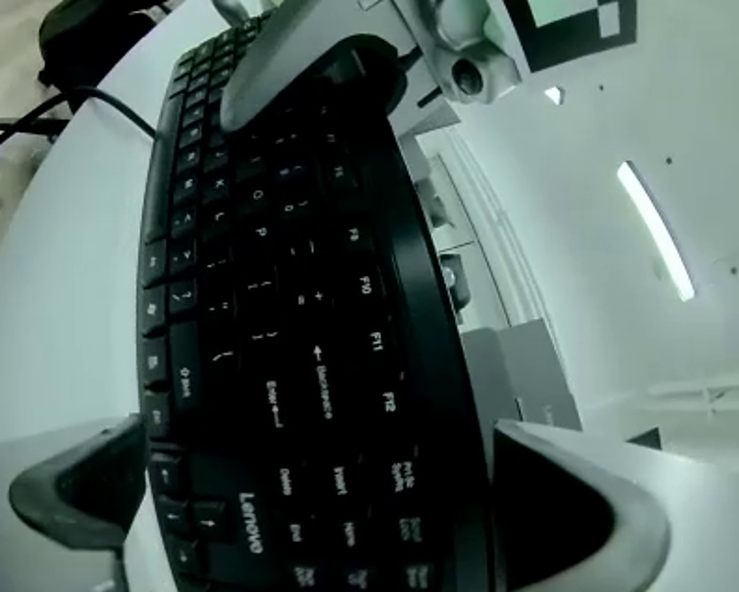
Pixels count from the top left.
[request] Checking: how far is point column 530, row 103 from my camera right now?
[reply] The camera is 3418 millimetres from point column 530, row 103.
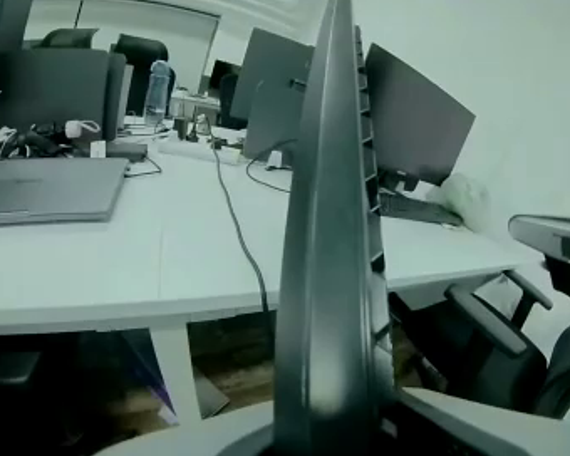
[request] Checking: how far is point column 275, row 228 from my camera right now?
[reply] The camera is 491 millimetres from point column 275, row 228.
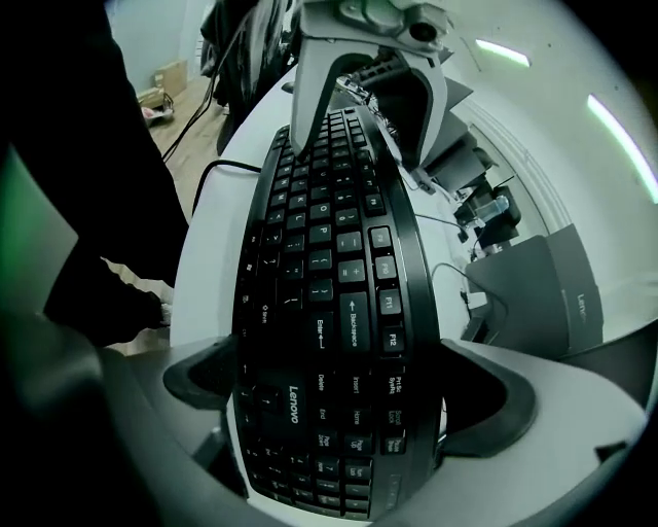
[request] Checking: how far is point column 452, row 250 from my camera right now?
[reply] The camera is 382 millimetres from point column 452, row 250.
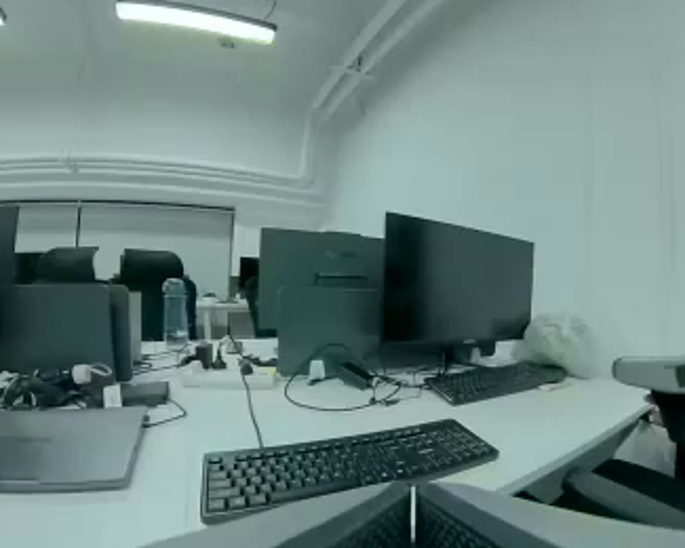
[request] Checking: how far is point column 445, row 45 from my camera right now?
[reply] The camera is 2124 millimetres from point column 445, row 45.
